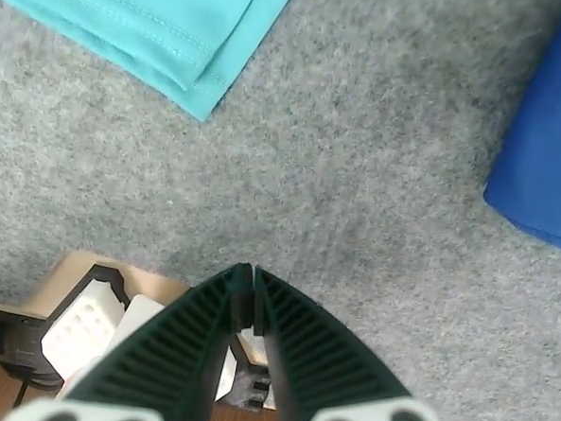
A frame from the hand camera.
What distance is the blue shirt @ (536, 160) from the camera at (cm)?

16.2 centimetres.

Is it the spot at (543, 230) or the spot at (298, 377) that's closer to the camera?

The spot at (298, 377).

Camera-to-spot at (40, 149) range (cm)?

19.9 centimetres.

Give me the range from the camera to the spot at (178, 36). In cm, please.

16.9 centimetres.

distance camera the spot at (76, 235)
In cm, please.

22.0 centimetres.

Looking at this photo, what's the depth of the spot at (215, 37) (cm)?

16.8 centimetres.

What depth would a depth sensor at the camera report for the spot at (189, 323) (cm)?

10.4 centimetres.

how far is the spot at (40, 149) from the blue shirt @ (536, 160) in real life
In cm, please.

21.2 centimetres.

